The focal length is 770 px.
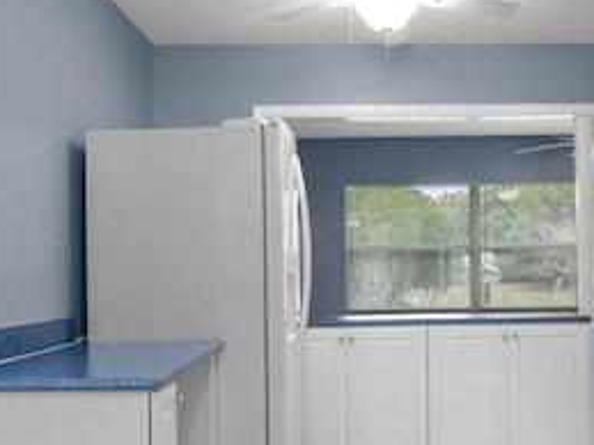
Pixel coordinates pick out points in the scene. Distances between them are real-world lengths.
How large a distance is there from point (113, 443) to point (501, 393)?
278cm

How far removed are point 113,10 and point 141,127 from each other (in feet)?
2.25

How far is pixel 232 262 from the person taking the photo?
3.18 m

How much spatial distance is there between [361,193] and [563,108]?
3215 mm

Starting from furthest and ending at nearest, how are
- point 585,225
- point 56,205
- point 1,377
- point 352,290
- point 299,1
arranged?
1. point 352,290
2. point 585,225
3. point 299,1
4. point 56,205
5. point 1,377

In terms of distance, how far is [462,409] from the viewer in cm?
431

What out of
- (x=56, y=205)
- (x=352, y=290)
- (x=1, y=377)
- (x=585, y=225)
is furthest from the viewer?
(x=352, y=290)

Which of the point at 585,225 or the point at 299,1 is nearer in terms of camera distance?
the point at 299,1

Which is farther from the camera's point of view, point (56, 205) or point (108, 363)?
point (56, 205)

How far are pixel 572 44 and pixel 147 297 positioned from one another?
290cm

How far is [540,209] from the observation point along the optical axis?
7.41 meters

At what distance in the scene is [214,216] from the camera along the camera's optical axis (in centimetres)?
320

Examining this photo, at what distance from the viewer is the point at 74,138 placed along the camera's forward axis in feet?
10.8

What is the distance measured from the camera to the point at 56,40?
3124mm

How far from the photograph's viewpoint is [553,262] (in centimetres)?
742

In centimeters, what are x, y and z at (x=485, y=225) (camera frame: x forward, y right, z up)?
(745, 183, -4)

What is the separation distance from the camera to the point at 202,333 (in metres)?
3.19

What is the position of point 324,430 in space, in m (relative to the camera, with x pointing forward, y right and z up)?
(4.34, 0.16, -1.18)

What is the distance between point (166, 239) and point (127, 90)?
45.5 inches

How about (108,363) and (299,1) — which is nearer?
(108,363)

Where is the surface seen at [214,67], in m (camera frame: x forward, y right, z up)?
(4.50, -0.47, 0.89)

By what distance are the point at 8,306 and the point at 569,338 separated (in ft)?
10.0

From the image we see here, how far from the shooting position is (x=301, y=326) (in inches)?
142
